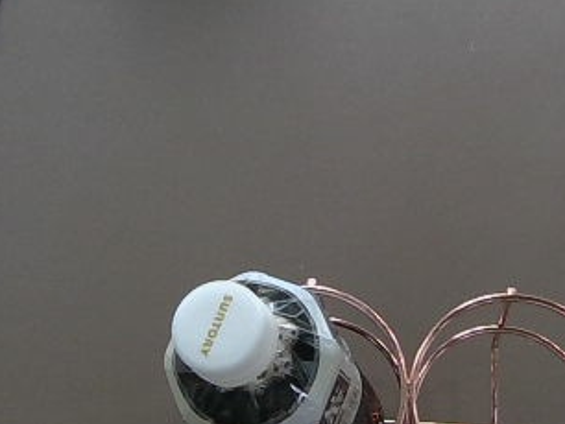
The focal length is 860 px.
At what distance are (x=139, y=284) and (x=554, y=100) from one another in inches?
11.45

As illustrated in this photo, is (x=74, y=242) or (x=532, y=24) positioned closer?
(x=74, y=242)

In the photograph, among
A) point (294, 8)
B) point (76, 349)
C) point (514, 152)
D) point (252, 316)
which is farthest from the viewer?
point (294, 8)

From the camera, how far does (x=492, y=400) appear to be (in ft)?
1.592

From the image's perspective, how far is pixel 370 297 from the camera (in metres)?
0.509

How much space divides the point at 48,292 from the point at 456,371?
24.2 centimetres

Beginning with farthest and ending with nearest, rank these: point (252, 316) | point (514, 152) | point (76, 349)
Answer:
point (514, 152), point (76, 349), point (252, 316)

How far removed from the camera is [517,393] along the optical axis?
19.14 inches

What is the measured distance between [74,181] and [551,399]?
0.313 meters

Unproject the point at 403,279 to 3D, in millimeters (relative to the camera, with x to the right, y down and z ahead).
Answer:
(73, 41, 512)

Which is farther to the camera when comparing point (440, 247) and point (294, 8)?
point (294, 8)

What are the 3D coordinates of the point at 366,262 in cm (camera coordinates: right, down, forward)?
(5.1, 3.1, 51.7)

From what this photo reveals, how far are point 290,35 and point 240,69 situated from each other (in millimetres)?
42

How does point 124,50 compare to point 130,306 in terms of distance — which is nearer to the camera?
point 130,306

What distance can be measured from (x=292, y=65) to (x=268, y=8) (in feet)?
0.154

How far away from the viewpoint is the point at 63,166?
0.541 m

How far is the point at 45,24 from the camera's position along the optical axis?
579 millimetres

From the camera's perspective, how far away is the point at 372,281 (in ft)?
1.681

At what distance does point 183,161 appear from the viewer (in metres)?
0.543

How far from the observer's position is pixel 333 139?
0.547m

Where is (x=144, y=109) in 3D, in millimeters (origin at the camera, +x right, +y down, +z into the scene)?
(-87, -65, 556)

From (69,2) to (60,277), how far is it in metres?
0.192

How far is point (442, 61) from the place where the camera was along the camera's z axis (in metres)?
0.567
